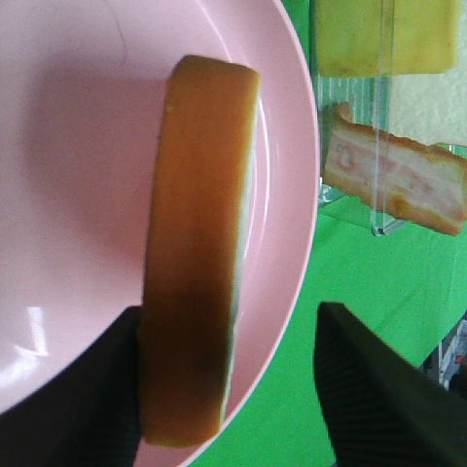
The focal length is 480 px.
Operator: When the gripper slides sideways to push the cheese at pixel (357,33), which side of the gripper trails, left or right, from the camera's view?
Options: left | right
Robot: left
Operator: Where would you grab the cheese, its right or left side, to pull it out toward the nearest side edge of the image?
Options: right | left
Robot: right
